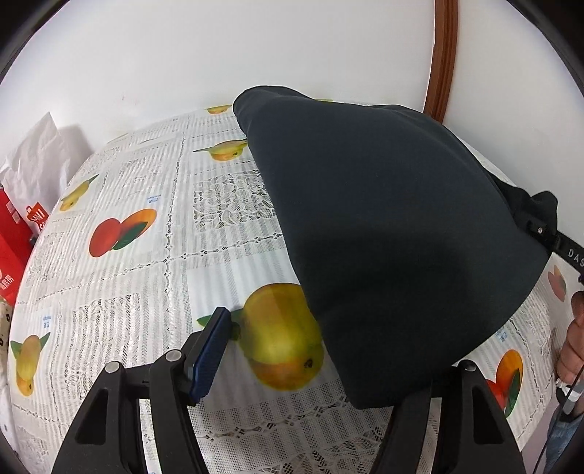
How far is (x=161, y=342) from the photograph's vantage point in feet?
0.361

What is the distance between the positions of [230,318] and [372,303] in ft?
0.241

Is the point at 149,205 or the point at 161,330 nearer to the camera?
the point at 161,330

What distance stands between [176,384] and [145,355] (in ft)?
0.215

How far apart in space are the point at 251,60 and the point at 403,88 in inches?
18.08

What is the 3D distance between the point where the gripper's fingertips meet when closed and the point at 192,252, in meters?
0.083

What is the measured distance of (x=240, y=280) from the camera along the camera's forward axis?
0.140m

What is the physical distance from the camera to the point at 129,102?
319mm

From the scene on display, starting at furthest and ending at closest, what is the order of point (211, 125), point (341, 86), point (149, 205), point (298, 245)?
point (341, 86) > point (211, 125) > point (149, 205) > point (298, 245)

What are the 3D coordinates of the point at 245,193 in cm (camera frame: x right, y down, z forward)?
(-4.0, -5.5, 20.1)

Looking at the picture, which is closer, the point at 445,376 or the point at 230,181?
the point at 445,376

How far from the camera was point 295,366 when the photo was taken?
0.348 ft

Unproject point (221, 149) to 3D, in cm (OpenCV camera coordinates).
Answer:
(-8.9, -13.4, 26.2)

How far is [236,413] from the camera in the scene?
0.291 feet

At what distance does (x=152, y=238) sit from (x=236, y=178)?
0.103 meters

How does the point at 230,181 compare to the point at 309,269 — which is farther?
the point at 230,181

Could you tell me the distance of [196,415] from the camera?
8.5cm

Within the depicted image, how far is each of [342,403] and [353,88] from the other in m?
0.655

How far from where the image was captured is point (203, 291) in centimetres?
13.4

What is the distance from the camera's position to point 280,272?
0.475 ft

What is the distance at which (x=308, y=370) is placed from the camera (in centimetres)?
10.5

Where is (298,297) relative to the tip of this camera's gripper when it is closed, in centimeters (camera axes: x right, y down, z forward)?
(0.5, -0.8, 0.2)

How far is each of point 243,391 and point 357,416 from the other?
6.0cm

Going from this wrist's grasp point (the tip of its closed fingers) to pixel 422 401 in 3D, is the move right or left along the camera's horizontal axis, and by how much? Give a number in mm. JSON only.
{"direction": "right", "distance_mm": 41}

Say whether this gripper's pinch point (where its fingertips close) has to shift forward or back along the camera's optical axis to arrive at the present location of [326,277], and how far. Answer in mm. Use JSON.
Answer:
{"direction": "back", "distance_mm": 42}

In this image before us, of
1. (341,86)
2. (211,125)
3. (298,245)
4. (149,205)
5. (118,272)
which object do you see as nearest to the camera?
(298,245)

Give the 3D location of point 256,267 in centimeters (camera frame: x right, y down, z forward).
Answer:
(-2.2, 1.0, 14.8)
